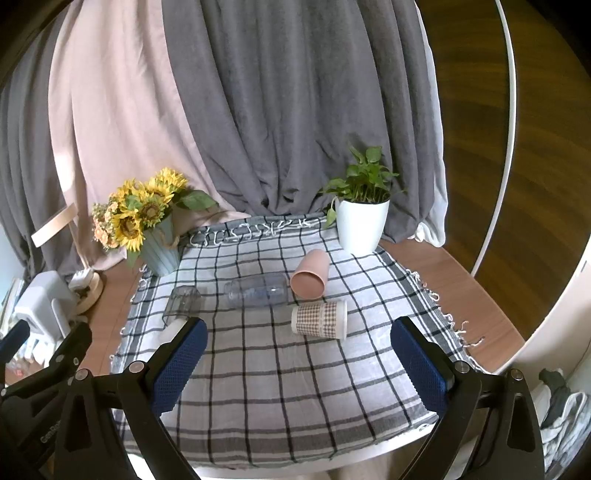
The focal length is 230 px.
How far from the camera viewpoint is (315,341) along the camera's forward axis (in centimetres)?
38.5

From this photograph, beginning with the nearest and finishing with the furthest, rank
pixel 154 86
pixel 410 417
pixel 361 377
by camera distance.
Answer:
1. pixel 410 417
2. pixel 361 377
3. pixel 154 86

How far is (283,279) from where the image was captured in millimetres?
490

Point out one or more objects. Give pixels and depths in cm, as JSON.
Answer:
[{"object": "paper cup", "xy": [320, 319], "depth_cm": 36.0}]

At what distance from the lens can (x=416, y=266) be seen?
0.54m

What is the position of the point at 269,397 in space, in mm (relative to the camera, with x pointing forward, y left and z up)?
(299, 46, -222)

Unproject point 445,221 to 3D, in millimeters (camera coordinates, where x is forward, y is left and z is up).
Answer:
(563, -430, 94)

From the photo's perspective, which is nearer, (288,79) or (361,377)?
(361,377)

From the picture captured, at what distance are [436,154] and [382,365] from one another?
53.6cm

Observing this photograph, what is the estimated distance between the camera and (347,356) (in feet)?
1.16

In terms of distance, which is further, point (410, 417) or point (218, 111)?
point (218, 111)

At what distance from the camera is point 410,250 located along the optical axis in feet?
1.95

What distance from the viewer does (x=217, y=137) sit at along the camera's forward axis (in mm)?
497

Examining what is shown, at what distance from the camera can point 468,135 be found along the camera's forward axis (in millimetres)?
390

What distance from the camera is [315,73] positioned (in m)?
0.47

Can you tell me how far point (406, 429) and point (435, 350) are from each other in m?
0.29

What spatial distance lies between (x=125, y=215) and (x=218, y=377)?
1.205 ft

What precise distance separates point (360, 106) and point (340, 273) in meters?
0.42
